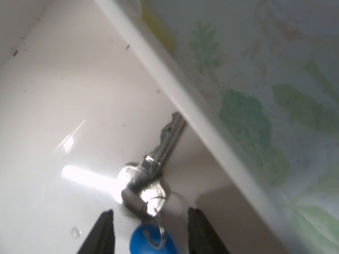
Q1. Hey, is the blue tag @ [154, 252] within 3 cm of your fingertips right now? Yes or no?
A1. Yes.

